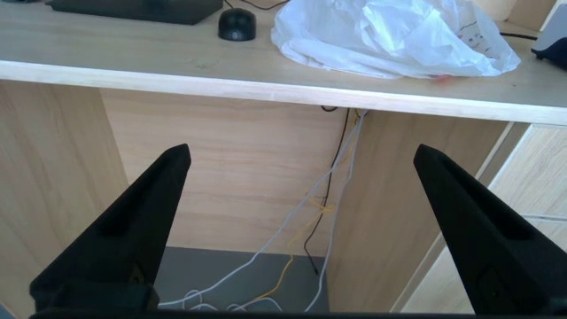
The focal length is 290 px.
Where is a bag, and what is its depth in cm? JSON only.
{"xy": [386, 39], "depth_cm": 24.8}
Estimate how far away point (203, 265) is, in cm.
110.7
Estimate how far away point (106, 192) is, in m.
0.858
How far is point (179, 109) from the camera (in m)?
0.797
